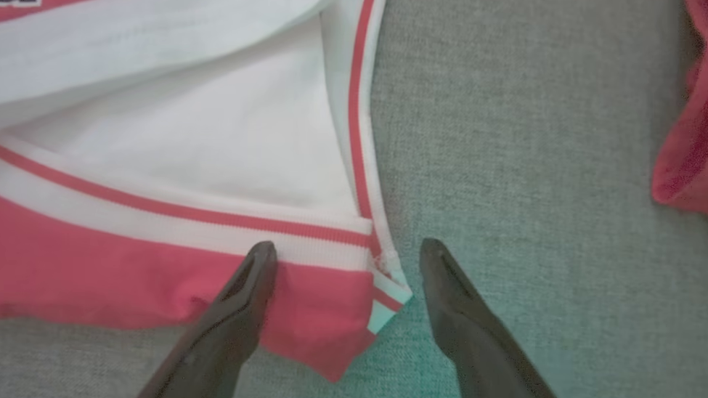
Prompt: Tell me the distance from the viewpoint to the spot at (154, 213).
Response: The spot at (154, 213) sits about 10.7 centimetres away.

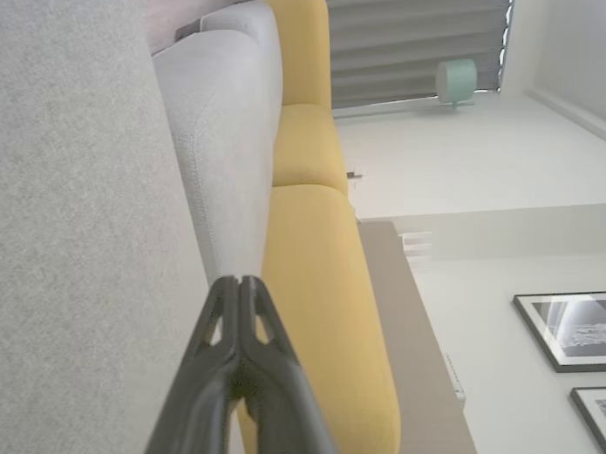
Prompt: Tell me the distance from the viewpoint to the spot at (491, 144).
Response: The spot at (491, 144) sits about 289.9 centimetres away.

